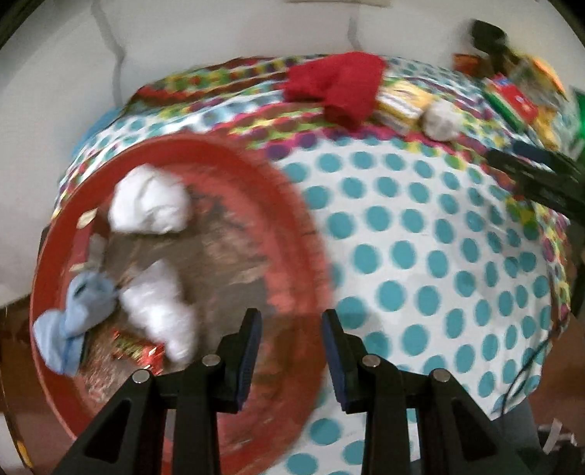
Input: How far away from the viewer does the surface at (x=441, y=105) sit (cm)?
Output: 21.7cm.
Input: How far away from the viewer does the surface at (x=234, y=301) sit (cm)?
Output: 17.3cm.
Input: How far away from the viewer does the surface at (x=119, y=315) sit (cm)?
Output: 16.9cm.
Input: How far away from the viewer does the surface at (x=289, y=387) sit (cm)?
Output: 14.1cm.
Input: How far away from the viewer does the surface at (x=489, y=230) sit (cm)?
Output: 18.5cm.
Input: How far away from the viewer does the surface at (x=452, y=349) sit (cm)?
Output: 14.5cm.
